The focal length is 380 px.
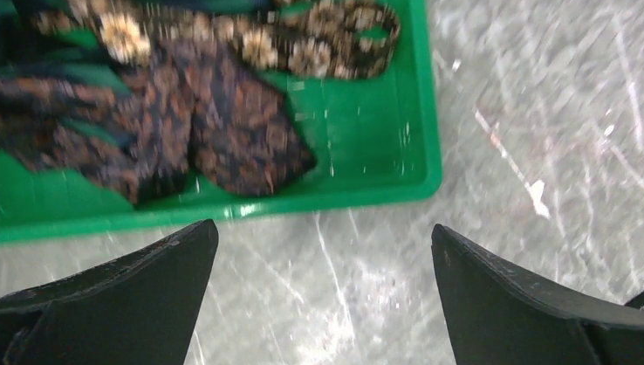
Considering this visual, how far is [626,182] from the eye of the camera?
310 mm

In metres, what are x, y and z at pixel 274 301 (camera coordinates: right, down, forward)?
(-0.040, 0.102, 0.324)

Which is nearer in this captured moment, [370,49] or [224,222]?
[370,49]

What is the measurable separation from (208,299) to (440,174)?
0.716 feet

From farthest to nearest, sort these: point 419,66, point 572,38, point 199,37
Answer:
1. point 572,38
2. point 199,37
3. point 419,66

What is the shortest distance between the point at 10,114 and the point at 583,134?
44.7cm

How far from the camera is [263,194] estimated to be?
0.281 m

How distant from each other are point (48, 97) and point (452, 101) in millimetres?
310

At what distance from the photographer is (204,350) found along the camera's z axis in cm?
32.7

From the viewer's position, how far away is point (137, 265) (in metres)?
0.098

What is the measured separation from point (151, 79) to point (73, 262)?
0.175 meters

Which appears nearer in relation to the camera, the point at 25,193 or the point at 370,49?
the point at 370,49

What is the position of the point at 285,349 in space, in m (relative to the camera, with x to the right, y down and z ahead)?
(-0.031, 0.145, 0.325)

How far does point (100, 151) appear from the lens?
29.6 centimetres

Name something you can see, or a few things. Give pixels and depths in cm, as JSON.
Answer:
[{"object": "bright green tray", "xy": [380, 163], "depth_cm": 31.4}]

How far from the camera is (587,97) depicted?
30.8cm

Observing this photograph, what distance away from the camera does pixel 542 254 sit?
1.032 ft

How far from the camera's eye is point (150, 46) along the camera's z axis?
278 mm
